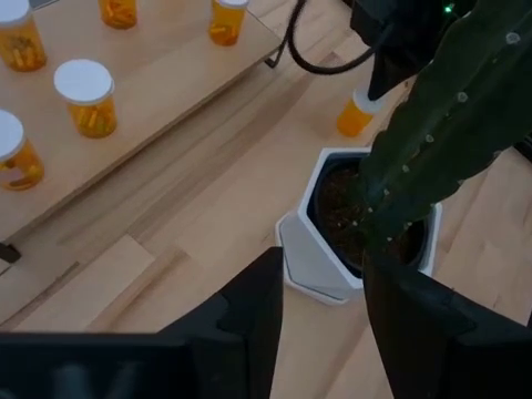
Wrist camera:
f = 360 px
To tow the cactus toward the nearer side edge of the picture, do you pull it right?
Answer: Yes.
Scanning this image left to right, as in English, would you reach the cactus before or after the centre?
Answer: After.
